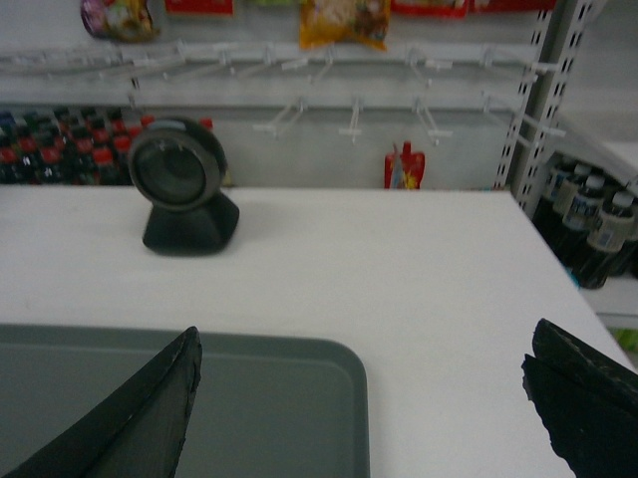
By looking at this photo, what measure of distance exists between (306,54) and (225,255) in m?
0.598

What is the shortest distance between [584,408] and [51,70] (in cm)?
118.4

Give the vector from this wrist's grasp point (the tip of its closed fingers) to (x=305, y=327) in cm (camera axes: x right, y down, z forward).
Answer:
(-2.7, 4.8, 24.7)

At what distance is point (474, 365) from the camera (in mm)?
315

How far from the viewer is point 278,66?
885 mm

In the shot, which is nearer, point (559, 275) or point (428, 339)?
point (428, 339)

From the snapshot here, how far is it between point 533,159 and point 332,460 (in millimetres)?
950

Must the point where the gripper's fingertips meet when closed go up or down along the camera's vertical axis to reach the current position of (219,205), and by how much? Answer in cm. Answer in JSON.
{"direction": "up", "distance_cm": 6.7}

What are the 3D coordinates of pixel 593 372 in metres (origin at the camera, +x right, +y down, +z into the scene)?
(0.054, 0.026, 0.080)

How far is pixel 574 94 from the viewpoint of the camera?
2.886 feet

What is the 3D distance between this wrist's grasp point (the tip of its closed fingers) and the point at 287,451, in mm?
193

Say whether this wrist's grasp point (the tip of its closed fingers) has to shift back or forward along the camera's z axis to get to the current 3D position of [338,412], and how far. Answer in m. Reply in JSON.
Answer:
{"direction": "forward", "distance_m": 0.175}

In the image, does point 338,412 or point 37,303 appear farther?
point 37,303

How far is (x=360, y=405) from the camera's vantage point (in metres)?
0.270

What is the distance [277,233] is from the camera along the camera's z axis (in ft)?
1.537

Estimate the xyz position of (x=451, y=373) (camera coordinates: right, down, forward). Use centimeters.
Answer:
(9.7, 10.0, 30.8)

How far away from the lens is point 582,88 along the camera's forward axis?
2.862ft

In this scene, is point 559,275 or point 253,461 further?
point 559,275

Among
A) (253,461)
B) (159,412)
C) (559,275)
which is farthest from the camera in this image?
(559,275)

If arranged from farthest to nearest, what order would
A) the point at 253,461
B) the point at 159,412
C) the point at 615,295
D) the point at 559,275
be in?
the point at 615,295
the point at 559,275
the point at 253,461
the point at 159,412

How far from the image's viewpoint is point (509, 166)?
3.345 feet

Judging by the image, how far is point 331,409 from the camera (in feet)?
0.913

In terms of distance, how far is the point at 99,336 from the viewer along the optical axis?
1.046 feet

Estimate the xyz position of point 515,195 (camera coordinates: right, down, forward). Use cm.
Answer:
(50.0, -13.2, 104.4)

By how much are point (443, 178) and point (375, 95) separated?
276mm

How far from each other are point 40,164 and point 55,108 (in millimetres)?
222

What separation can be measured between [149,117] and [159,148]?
675 millimetres
